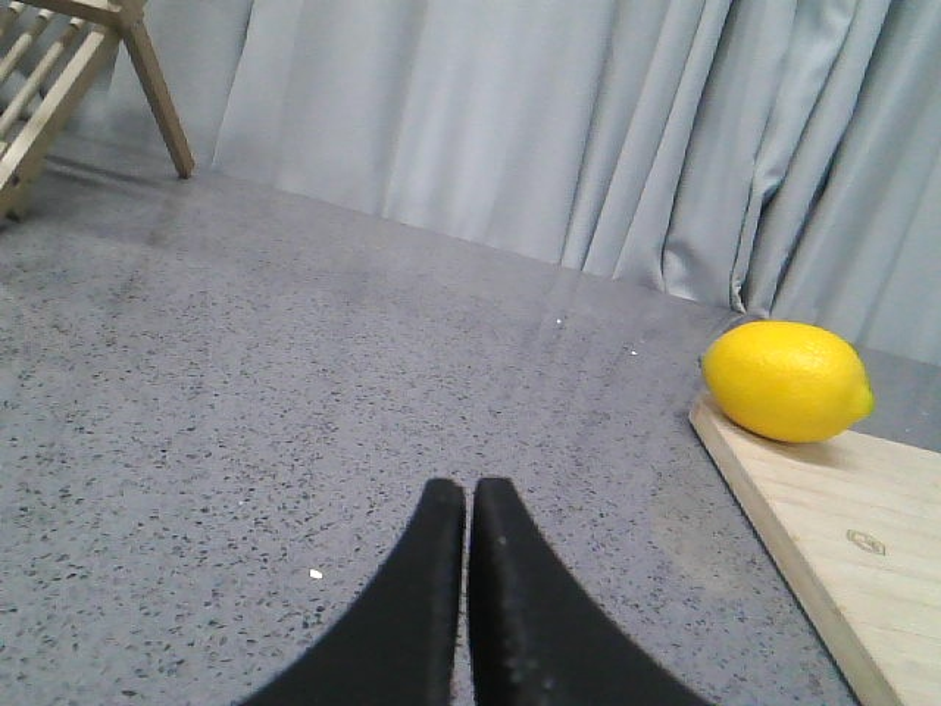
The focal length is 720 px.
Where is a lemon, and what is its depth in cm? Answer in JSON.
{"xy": [787, 380], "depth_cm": 38.8}
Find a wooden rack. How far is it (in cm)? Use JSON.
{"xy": [74, 61], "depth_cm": 49.8}
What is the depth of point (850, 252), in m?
0.79
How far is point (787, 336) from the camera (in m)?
0.40
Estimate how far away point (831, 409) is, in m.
0.38
